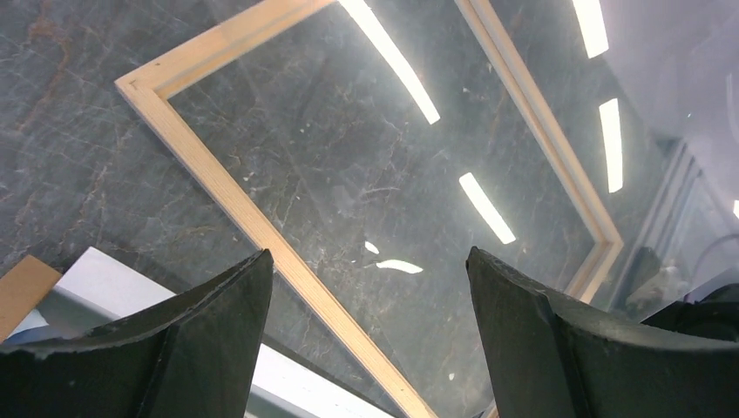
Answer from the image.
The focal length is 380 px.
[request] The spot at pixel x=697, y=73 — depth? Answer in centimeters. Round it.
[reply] Seen from the camera, the spot at pixel x=697, y=73 lies at a depth of 52 centimeters.
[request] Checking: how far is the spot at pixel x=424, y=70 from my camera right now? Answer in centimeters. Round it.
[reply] From the lens, the spot at pixel x=424, y=70 is about 37 centimeters away.
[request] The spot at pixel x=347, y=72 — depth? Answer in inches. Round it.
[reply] Relative to the camera, the spot at pixel x=347, y=72 sits at a depth of 13 inches.
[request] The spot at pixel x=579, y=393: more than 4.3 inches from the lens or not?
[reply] No.
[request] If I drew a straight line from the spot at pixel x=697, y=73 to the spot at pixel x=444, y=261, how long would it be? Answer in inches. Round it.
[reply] Straight-line distance, the spot at pixel x=697, y=73 to the spot at pixel x=444, y=261: 19 inches.
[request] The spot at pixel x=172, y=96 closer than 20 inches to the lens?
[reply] Yes.
